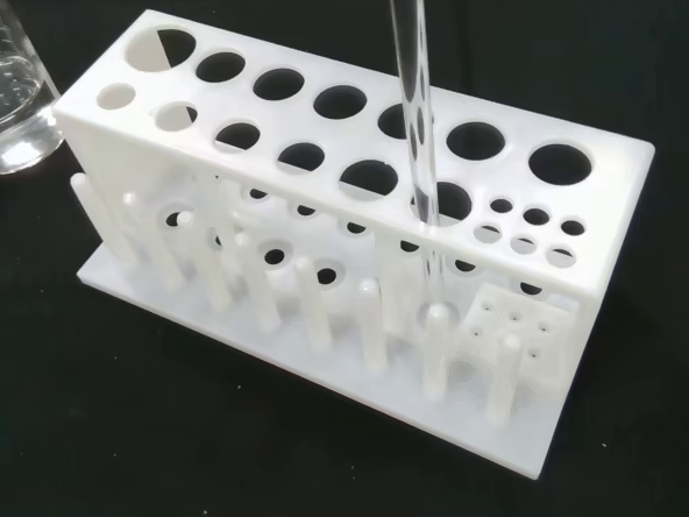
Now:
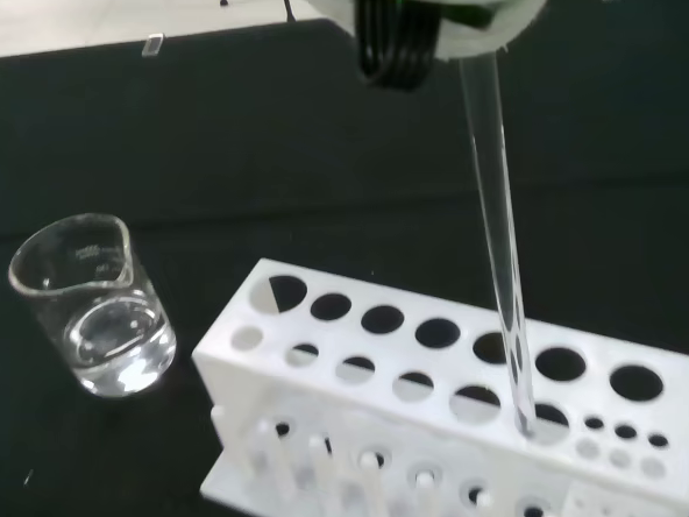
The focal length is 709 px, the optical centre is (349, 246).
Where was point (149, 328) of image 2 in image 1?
[31, 98]
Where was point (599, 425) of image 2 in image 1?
[507, 208]
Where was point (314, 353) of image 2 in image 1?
[193, 117]
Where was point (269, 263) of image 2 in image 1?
[155, 15]
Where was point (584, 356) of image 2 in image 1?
[505, 133]
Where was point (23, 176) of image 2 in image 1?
out of view
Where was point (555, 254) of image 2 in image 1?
[512, 48]
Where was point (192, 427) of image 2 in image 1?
[78, 211]
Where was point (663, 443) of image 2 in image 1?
[578, 229]
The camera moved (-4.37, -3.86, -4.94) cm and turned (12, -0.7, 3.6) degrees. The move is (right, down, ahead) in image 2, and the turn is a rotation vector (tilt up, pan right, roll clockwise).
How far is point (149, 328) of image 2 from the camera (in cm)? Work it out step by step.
Match in image 1: (31, 98)
Lens distortion: small
Without the rotation = (31, 98) rotated by (-12, 0.7, -3.6) degrees = (43, 268)
Parallax in x = 43 - 149 = -106 px
Pixels from centre = 43 - 349 = -306 px
Depth = (focal length * move right - pixels from centre * move ahead) / parallax = (709 * (-4.37) - (-306) * (-4.94)) / (-106) = (-3098.33 - 1511.64) / (-106) = -4609.97 / (-106) = 43.5 cm
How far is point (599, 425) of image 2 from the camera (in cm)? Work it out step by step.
Match in image 1: (507, 208)
Lens distortion: small
Without the rotation = (507, 208) rotated by (-12, 0.7, -3.6) degrees = (520, 347)
Parallax in x = 520 - 599 = -79 px
Pixels from centre = 520 - 349 = 171 px
Depth = (focal length * move right - pixels from centre * move ahead) / parallax = (709 * (-4.37) - 171 * (-4.94)) / (-79) = (-3098.33 - (-844.74)) / (-79) = -2253.59 / (-79) = 28.5 cm
